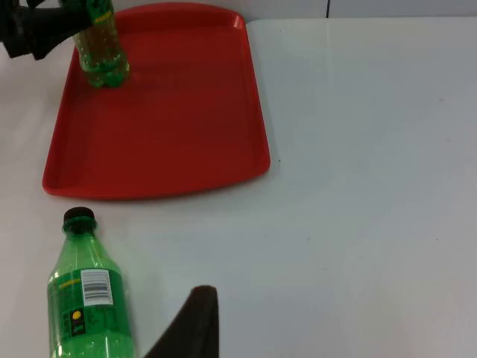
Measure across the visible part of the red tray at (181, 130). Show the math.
Physical span ≈ 25.9 cm
Opposite edges: (58, 115), (255, 86)
Span in pixels = √((255 − 58)² + (115 − 86)²) = 199 px
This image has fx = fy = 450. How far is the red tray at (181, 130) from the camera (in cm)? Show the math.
Distance = focal length × physical span / span in pixels = 450 × 25.9 / 199 = 58.6 cm
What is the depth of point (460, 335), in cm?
38.9
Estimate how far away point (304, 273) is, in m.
0.435
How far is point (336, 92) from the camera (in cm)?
60.8
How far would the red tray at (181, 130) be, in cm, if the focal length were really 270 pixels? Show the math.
Distance = focal length × physical span / span in pixels = 270 × 25.9 / 199 = 35.1 cm
